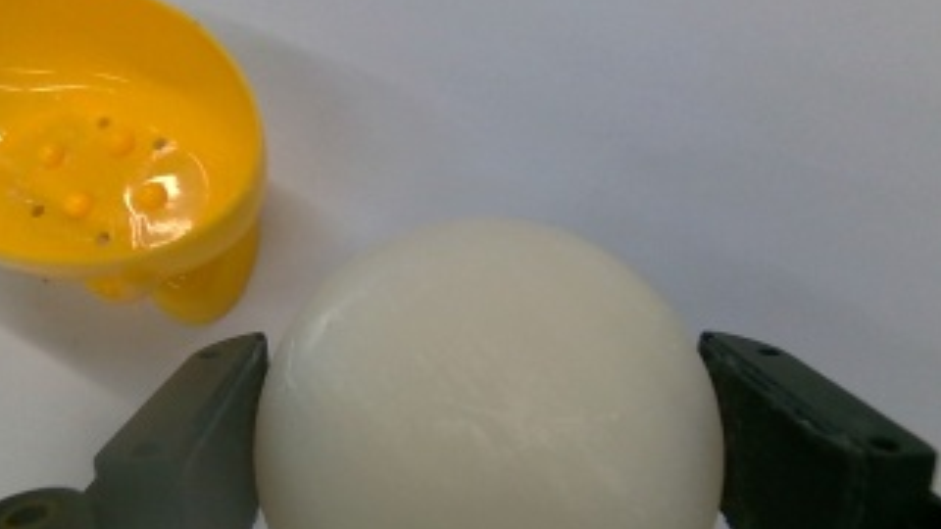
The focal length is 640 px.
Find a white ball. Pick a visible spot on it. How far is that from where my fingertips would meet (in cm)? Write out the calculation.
Where the fingertips would meet: at (475, 371), depth ≈ 11.2 cm
White ball: at (489, 421), depth ≈ 7.7 cm
Ahead = object depth − fingertip depth = 7.7 − 11.2 = -3.5 cm
Right of the fingertips ≈ -0.1 cm
Down from the fingertips ≈ 0.4 cm
Distance = √(ahead² + right² + down²) = √((-3.5)² + (-0.1)² + 0.4²) = 3.5 cm
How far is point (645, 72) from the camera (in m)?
0.20
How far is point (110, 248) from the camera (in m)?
0.17
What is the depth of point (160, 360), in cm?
18.9
